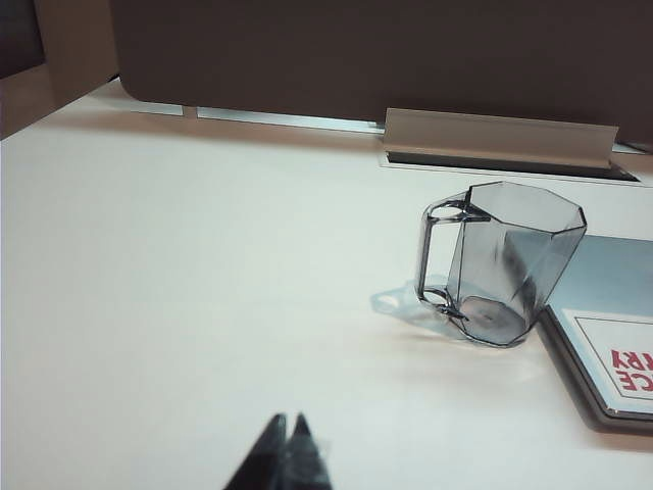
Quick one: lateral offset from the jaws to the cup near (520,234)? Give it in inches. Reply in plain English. To be in line with the cup near (520,234), the fingertips should slide 4.8 inches to the right.
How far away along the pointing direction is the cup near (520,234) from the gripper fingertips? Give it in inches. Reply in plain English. Along the tool axis, the cup near (520,234) sits beyond the tool tip by 7.6 inches.
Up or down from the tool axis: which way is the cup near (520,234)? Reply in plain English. In gripper coordinates, pointing straight at the cup near (520,234) requires the gripper to move down.
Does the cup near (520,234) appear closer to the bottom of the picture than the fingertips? No.
